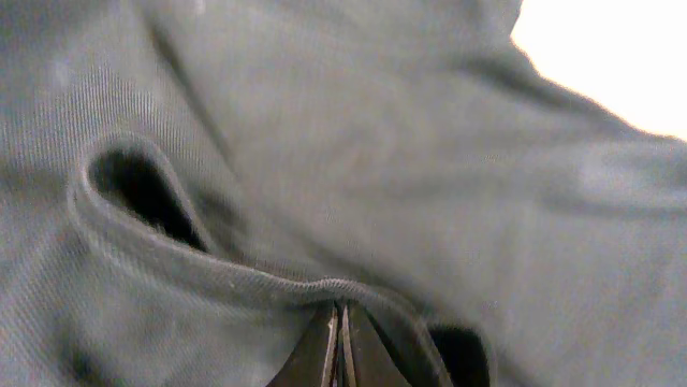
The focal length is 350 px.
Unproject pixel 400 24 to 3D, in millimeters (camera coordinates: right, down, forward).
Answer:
(30, -89, 182)

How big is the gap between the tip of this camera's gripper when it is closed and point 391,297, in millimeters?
60

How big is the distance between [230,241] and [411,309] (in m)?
0.08

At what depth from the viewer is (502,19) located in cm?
20.4

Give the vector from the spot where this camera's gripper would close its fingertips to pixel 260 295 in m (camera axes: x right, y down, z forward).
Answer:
(-0.028, 0.002, 0.027)

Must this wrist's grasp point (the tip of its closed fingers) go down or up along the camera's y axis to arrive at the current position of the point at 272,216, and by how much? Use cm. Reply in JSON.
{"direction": "up", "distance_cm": 2.5}

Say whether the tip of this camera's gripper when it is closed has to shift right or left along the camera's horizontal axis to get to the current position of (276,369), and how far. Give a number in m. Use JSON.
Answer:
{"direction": "left", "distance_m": 0.024}

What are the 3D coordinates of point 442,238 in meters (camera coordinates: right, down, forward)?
(0.047, 0.021, 0.166)

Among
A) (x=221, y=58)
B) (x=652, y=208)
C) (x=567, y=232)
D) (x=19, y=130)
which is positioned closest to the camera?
(x=19, y=130)

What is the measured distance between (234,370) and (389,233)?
82 millimetres

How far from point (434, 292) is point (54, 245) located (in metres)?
0.14

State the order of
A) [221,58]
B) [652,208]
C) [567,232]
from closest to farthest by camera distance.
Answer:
[221,58]
[567,232]
[652,208]

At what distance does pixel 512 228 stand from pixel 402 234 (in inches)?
2.62

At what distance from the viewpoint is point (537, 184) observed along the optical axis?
0.635 ft

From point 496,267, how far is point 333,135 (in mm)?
103

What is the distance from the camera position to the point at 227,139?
0.467 feet

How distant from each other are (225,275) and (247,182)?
0.04 metres

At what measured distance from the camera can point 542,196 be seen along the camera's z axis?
19.4cm

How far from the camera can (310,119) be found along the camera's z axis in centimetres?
15.7

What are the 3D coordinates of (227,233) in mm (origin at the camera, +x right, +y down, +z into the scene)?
(-45, 15, 133)

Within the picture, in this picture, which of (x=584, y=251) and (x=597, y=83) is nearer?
(x=584, y=251)

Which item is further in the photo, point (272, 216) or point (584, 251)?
point (584, 251)

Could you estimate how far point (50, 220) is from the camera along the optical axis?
113 mm

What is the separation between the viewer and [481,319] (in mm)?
161

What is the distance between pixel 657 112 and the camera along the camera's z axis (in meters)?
0.25

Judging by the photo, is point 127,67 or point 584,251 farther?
point 584,251

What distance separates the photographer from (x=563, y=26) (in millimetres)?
235
